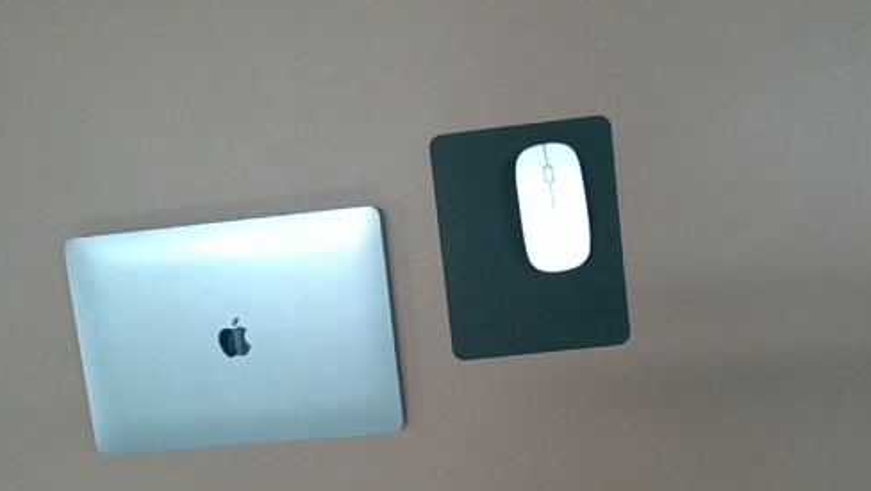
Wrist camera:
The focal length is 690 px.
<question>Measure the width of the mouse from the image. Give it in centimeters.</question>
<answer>5.8</answer>
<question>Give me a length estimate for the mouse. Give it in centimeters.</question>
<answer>11.5</answer>
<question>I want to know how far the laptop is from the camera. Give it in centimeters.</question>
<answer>64.9</answer>
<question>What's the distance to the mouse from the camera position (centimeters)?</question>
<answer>60.8</answer>
